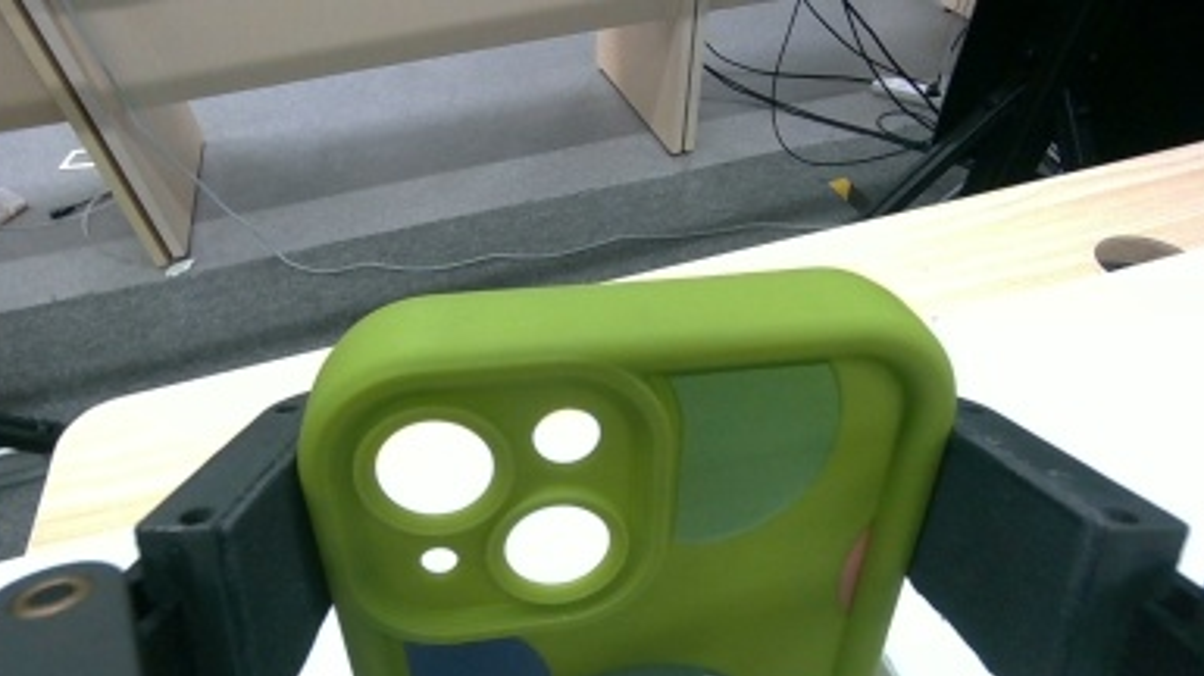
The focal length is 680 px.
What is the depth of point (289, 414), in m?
0.083
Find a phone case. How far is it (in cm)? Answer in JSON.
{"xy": [617, 464], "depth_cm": 6.9}
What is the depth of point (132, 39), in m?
1.161
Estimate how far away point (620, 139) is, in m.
1.735
